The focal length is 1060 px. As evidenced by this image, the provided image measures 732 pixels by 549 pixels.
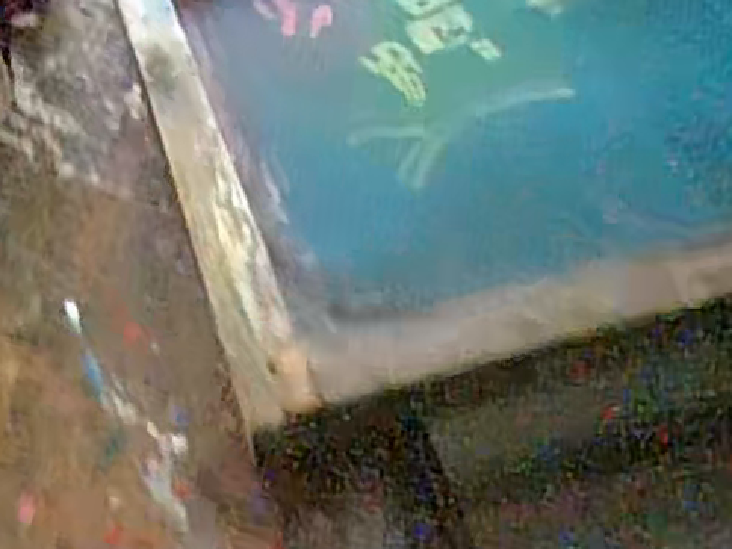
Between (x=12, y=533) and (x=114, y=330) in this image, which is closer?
(x=12, y=533)

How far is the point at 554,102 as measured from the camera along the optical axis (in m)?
0.604

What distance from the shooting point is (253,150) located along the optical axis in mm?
553

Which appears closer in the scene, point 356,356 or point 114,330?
point 356,356

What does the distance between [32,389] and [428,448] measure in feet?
0.597

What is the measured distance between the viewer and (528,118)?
594 mm

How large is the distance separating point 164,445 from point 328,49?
0.276 metres

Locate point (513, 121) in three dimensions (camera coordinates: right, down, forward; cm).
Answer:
(8.0, -8.5, 59.1)

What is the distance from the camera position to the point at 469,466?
1.458ft

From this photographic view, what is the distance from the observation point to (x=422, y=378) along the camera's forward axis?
441 millimetres

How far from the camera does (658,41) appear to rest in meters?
0.639

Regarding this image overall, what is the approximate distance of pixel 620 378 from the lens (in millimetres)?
454

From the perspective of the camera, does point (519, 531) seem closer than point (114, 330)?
Yes

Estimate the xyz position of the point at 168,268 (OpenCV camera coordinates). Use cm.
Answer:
(-10.1, -0.4, 53.0)

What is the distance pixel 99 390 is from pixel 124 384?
1.2 cm

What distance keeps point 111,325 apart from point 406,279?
145 mm

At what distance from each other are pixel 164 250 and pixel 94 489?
13.5cm

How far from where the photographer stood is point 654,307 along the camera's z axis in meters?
0.458

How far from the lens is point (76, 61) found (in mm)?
626

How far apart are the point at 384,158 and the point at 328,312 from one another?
0.363 ft

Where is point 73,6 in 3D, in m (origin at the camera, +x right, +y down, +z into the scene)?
(-0.188, -0.171, 0.652)
